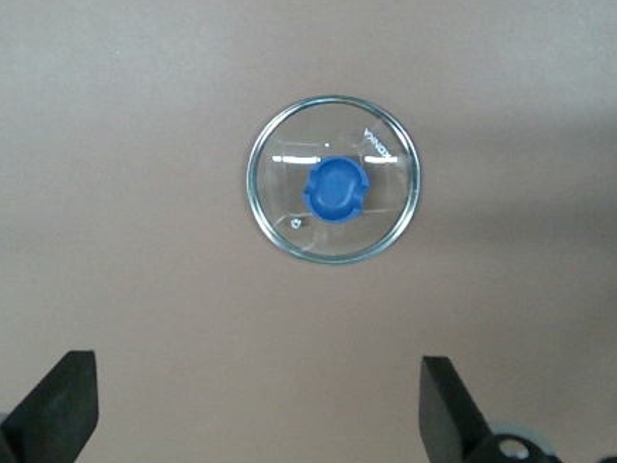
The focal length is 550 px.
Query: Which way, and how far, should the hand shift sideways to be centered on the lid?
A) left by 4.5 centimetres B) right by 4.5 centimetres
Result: B) right by 4.5 centimetres
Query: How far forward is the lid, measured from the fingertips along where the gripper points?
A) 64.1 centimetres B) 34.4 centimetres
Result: B) 34.4 centimetres
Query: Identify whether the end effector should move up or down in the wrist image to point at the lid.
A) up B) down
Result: A) up
